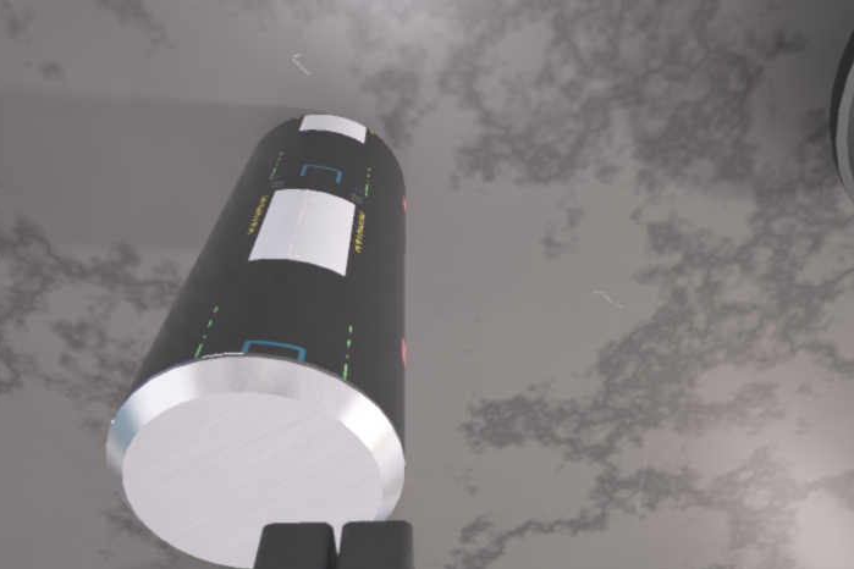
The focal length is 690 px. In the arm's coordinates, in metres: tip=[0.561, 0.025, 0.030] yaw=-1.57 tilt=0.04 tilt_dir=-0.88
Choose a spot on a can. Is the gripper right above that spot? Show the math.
Can: pixel (279, 354)
Spot straight below the gripper: (353, 423)
Error right in the picture ≈ -0.011 m
Error up in the picture ≈ 0.012 m
Picture right, in the arm's axes = (cos(yaw), sin(yaw)) = (cos(-1.57), sin(-1.57)) = (0.001, -1.000)
Picture up, in the arm's axes = (-sin(yaw), cos(yaw)) = (1.000, 0.001)
Move = error right × picture right + error up × picture up = -0.011 × (0.001, -1.000) + 0.012 × (1.000, 0.001) = (0.012, 0.011) m
New position = tip + move = (0.561, 0.025) + (0.012, 0.011) = (0.573, 0.036) m
Length of the move = √(0.012² + 0.011²) = 0.016 m
Lined up (within 0.02 m)? 0.016 < 0.02, so yes
